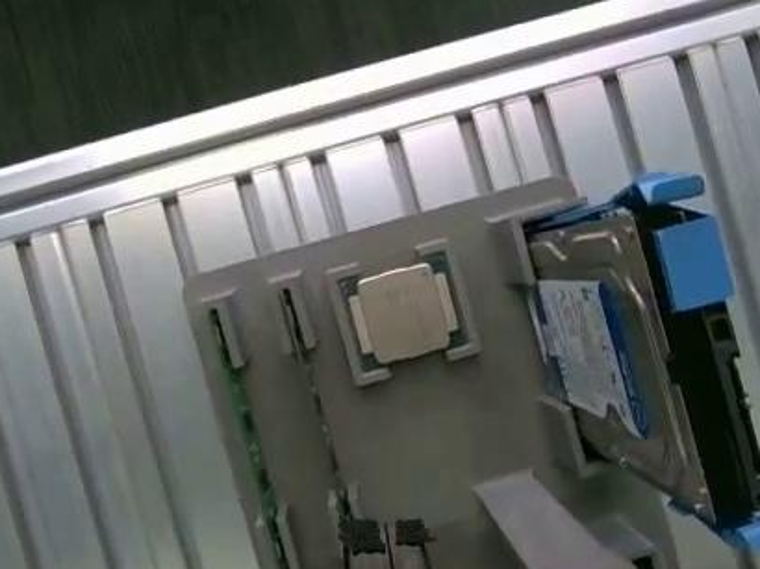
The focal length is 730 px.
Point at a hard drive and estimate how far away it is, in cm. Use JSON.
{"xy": [633, 271], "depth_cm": 23.5}
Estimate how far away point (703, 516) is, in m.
0.232
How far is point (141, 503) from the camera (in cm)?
37.6
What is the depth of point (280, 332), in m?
0.348
